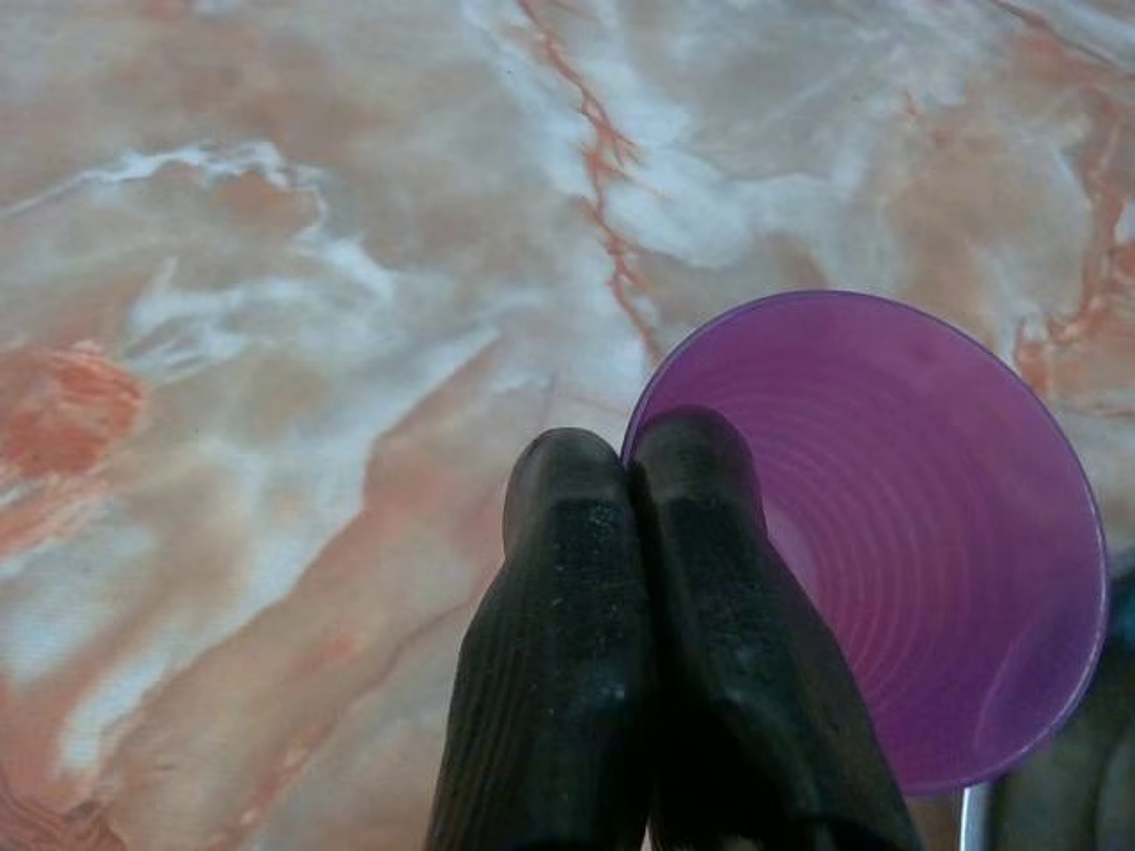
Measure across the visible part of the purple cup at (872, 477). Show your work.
Actual size ≈ 7.5 cm
Edge pixels: (731, 311), (1070, 712)
Size in pixels = √((1070 - 731)² + (712 - 311)²) = 525 px
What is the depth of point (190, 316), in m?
0.219
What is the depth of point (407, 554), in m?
0.190
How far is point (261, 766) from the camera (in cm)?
16.3
